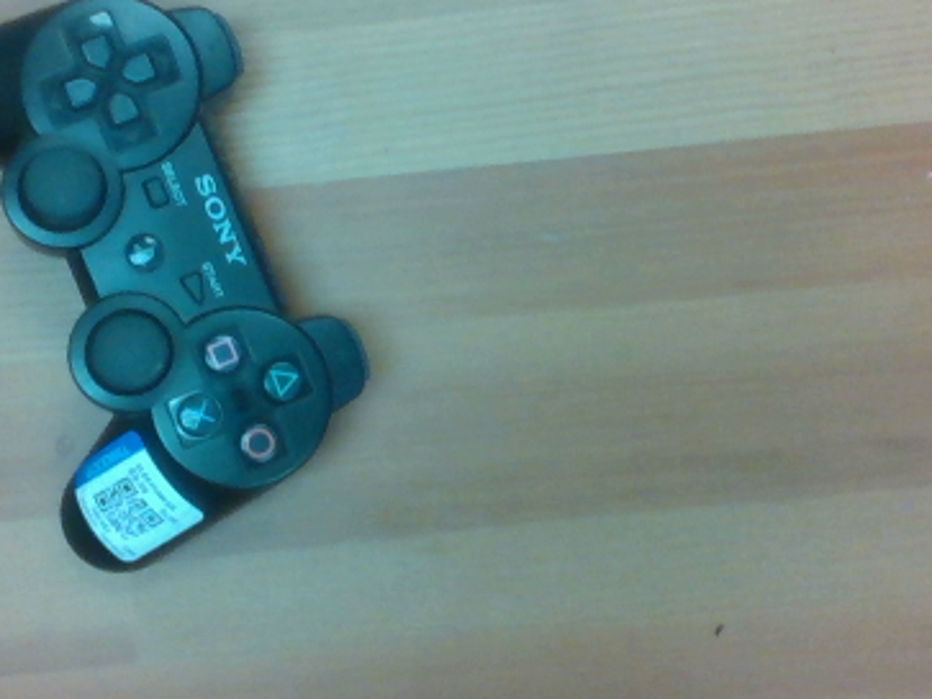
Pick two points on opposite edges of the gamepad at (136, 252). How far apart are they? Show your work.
Real size ~ 13.8 cm
Endpoints: (37, 13), (241, 504)
Size in pixels = sqrt((241 - 37)**2 + (504 - 13)**2) = 532 px
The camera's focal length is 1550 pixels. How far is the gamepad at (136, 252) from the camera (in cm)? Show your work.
Depth = focal length * real size / size in pixels = 1550 * 13.8 / 532 = 40.2 cm
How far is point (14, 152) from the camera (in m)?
0.411
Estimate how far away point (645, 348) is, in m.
0.437
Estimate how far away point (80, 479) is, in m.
0.407
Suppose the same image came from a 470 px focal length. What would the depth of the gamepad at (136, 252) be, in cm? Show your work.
Depth = focal length * real size / size in pixels = 470 * 13.8 / 532 = 12.2 cm
